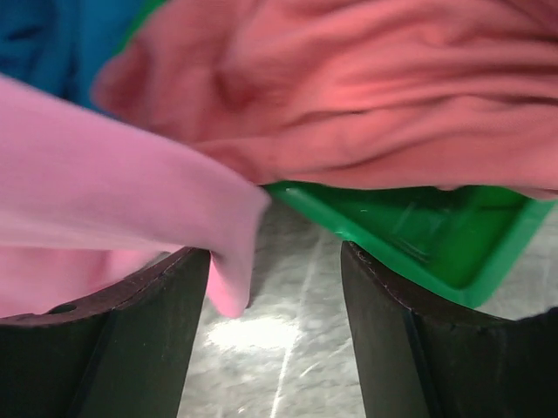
- I want the one farther from the camera, point (338, 336) or point (303, 162).
[a] point (338, 336) [b] point (303, 162)
- a
- Which of point (202, 69) and point (253, 334) is at the greater distance from the camera?
[a] point (253, 334) [b] point (202, 69)
- a
- I need the actual distance from point (103, 35) to point (202, 69), not the on-screen one.
[a] 0.069 metres [b] 0.112 metres
- b
- Can you tell if point (303, 224) is closer to the camera than point (413, 344)?
[a] Yes [b] No
- b
- What's the range from the camera to point (103, 35)?
[a] 0.228 metres [b] 0.142 metres
- a
- Give the 3D distance separating point (303, 162) and point (253, 334).
[a] 0.282 metres [b] 0.149 metres
- b
